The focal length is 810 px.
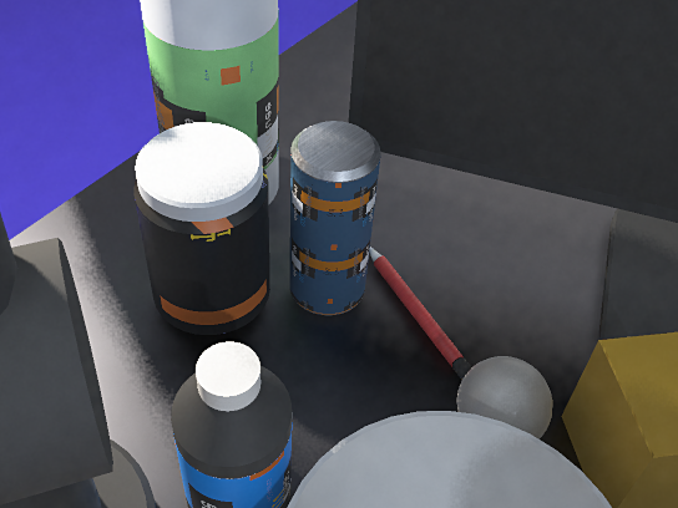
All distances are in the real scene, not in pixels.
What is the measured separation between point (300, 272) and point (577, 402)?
0.188 meters

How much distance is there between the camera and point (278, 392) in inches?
15.97

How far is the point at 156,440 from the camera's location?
0.491m

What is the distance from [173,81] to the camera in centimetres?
51.9

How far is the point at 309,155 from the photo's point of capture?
1.533 feet

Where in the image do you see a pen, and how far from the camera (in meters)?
[420,314], 0.552 meters

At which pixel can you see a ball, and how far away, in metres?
(507, 394), 0.462 metres

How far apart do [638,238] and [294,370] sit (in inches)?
10.96

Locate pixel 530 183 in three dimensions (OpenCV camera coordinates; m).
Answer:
(0.128, -0.047, 0.542)

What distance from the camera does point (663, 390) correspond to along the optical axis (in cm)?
43.4

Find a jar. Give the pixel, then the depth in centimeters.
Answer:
(205, 227), 46.2 centimeters

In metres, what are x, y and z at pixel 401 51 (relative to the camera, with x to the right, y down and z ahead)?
(0.039, -0.125, 0.496)

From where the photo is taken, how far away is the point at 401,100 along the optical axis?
52.3cm

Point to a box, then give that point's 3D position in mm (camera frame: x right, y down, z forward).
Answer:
(662, 425), at (165, 87, 420)

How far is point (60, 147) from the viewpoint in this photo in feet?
6.287

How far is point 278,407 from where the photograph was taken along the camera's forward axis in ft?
1.312
